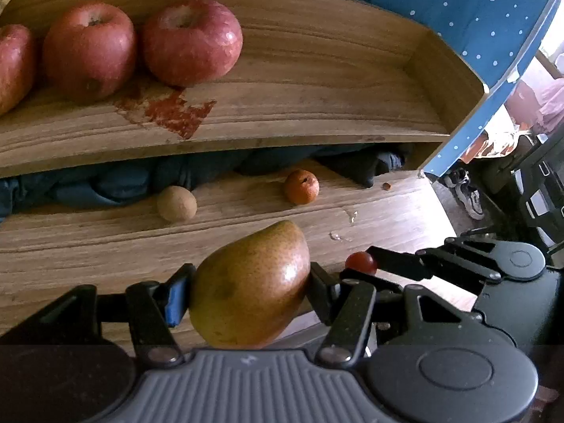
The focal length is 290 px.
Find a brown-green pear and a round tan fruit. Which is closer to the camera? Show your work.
Brown-green pear: pixel (251, 286), depth ≈ 11.0 cm
Round tan fruit: pixel (176, 203), depth ≈ 20.0 cm
Comparison: 11.0 < 20.0
Closer: brown-green pear
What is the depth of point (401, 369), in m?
0.05
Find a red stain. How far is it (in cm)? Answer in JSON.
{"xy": [172, 111], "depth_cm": 18.0}
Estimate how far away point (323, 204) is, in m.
0.25
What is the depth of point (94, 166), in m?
0.18
